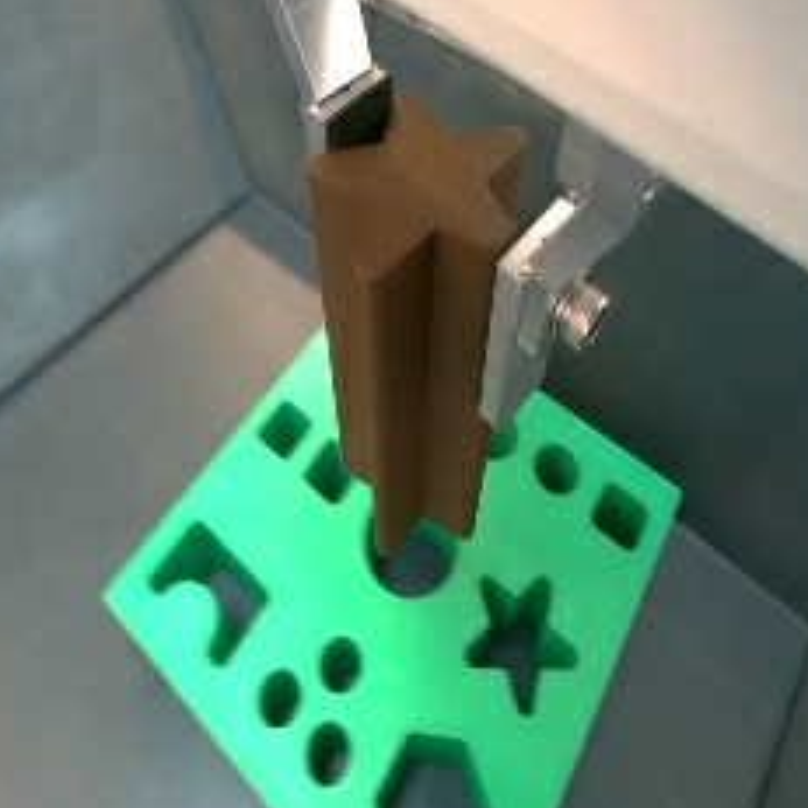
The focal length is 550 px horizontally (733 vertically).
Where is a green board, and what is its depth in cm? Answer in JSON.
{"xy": [414, 662], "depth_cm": 27.1}
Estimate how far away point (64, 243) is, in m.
0.435
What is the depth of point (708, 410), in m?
0.316
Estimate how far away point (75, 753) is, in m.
0.303
